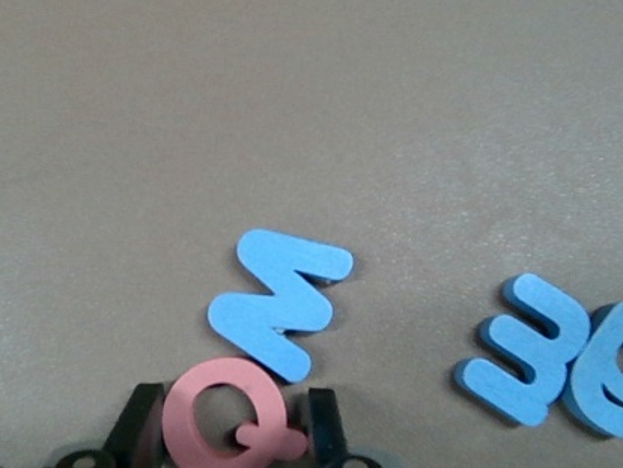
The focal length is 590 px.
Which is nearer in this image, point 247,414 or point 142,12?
point 247,414

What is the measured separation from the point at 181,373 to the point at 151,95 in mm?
83

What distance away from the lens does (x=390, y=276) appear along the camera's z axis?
0.168m

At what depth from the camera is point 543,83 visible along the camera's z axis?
183mm

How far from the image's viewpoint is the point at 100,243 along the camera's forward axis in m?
0.165

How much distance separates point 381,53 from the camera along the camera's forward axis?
0.595ft

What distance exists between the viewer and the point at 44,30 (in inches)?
6.93

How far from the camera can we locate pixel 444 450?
0.526ft

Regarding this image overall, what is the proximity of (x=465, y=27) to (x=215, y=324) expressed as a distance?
0.119 meters

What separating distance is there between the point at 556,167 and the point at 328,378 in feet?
0.300

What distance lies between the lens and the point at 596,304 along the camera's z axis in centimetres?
17.1

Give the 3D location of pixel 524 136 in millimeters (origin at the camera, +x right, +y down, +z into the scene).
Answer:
(64, -30, 179)

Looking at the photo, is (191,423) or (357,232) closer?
(191,423)

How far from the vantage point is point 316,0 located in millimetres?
184

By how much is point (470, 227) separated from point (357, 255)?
34mm

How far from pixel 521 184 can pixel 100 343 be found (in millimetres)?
130

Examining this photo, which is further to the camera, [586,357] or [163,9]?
[163,9]

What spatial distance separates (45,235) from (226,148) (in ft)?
0.192

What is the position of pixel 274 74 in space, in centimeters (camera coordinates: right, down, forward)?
(-1.1, -4.9, 17.8)

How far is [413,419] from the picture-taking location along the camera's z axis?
161mm

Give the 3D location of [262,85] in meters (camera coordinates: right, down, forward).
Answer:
(-0.015, -0.046, 0.177)
